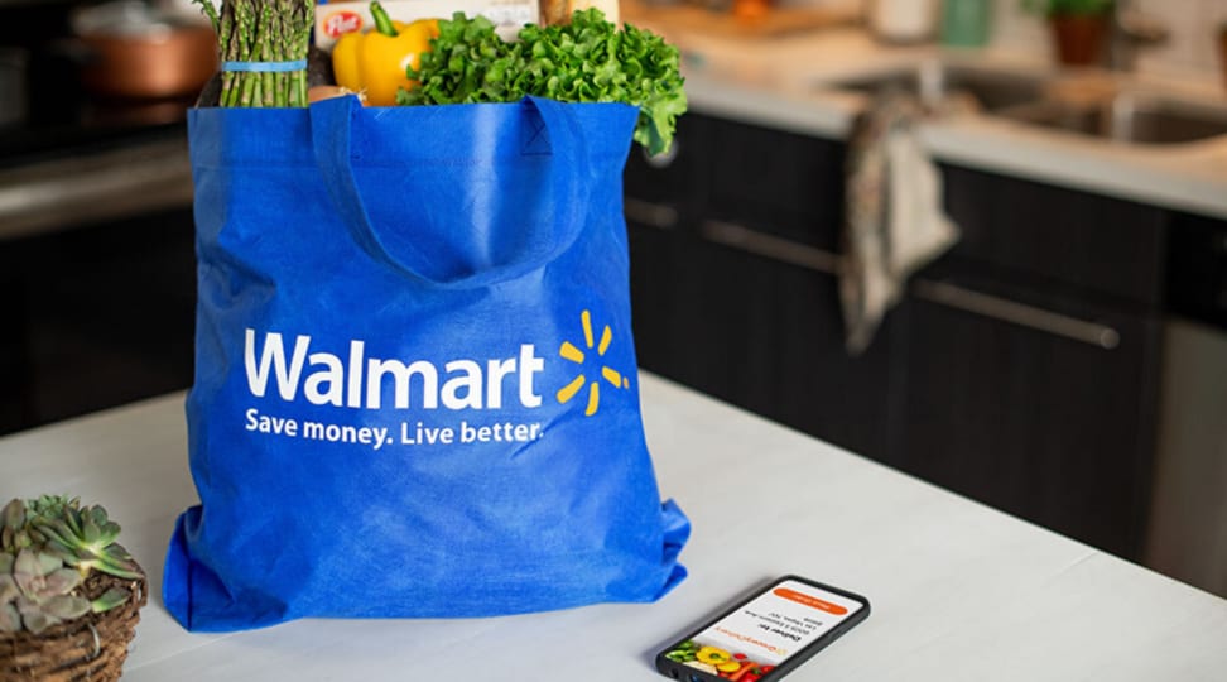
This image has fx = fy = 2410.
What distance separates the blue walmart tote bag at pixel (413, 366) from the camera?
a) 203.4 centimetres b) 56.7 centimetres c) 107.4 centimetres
a

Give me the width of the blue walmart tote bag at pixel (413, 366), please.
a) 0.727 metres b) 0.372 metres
b

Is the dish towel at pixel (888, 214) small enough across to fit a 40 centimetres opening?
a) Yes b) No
a

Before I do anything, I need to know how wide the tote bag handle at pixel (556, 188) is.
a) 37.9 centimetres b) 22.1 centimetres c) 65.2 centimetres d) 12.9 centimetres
b

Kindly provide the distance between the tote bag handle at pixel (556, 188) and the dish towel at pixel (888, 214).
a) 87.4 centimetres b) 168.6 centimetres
b

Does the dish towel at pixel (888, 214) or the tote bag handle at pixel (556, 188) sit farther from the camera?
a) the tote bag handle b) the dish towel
b

